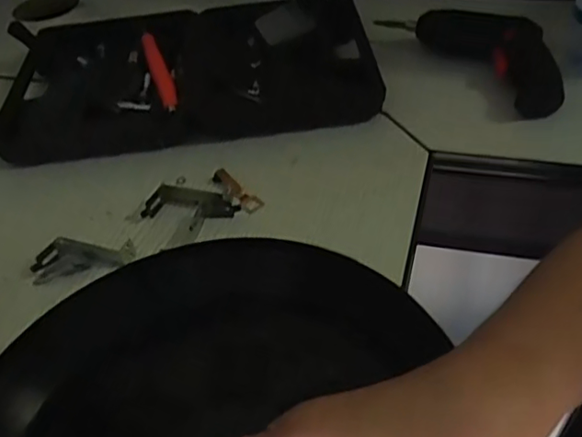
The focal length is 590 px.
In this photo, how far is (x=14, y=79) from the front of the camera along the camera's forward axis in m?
0.614

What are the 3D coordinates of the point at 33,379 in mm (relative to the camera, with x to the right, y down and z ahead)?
(-136, 86, 326)

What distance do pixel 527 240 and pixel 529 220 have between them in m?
0.036

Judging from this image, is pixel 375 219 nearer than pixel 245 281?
No

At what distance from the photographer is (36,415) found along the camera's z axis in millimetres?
320

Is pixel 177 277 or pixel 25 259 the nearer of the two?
pixel 177 277

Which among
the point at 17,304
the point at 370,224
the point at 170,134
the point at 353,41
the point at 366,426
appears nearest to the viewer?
the point at 366,426

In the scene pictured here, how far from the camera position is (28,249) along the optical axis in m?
0.452

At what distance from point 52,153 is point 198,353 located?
256 mm

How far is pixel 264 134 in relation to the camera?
0.504m

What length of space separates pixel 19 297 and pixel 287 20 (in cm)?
37.7

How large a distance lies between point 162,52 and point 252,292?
1.101 feet

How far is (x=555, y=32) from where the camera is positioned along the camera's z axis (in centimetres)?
53.1

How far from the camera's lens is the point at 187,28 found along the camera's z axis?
0.618 m

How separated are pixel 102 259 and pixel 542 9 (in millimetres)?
565

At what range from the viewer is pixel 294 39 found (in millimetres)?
588

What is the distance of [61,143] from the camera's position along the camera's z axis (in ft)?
1.714

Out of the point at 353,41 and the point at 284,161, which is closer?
the point at 284,161

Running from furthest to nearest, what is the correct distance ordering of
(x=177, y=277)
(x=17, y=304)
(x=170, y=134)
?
1. (x=170, y=134)
2. (x=17, y=304)
3. (x=177, y=277)

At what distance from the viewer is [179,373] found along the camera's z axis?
346mm

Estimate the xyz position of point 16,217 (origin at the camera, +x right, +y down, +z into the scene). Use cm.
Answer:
(-20.9, -0.1, 46.6)

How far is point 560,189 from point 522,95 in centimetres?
8.5

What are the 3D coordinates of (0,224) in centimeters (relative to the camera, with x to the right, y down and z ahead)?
(-21.9, 0.4, 46.3)
